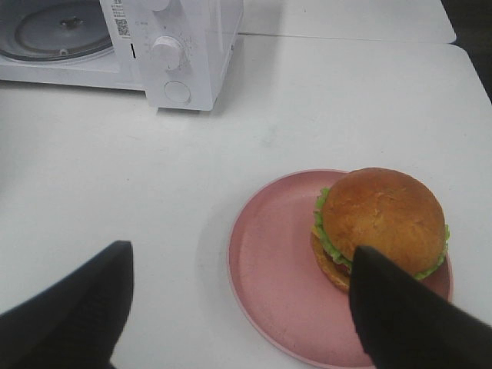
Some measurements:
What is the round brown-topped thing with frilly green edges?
It is a burger, or a model of one.
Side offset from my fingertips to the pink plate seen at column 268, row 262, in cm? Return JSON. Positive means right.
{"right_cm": 2.7}
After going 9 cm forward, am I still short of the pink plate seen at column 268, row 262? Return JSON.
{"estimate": true}
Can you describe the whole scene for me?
A pink plate rests on a white surface, with a burger on its right side and the rest of the plate empty. Part of a white appliance with knobs stands at the back left. Two dark, blurry gripper fingers reach in from the bottom of the view.
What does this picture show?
A burger sits on a pink plate on a white surface, with a white appliance behind it and dark gripper fingers in front.
